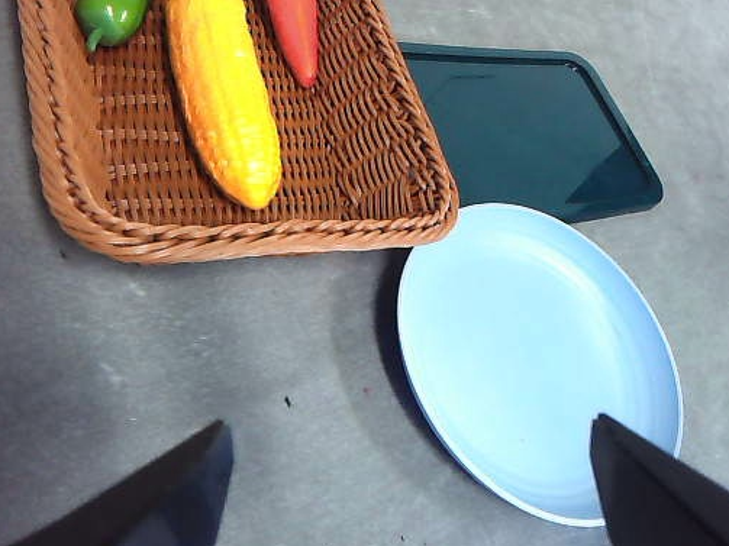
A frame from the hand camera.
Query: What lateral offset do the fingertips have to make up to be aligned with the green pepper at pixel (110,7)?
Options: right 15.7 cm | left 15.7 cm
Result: left 15.7 cm
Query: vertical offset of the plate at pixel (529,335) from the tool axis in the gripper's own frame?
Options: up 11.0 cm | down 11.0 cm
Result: down 11.0 cm
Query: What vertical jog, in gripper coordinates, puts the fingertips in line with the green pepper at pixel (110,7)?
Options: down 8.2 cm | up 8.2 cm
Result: up 8.2 cm
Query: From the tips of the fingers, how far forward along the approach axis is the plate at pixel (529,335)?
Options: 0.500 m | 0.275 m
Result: 0.275 m
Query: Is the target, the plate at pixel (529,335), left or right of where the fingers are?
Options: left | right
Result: right
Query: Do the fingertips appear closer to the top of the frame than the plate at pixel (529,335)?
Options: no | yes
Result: no
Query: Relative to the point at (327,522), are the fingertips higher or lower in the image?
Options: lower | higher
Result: higher
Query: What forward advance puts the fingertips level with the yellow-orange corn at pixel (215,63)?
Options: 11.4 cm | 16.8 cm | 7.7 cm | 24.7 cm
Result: 24.7 cm
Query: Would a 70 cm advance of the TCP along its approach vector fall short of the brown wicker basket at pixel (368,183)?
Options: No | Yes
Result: No
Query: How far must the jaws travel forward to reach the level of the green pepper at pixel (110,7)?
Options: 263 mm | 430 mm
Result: 263 mm
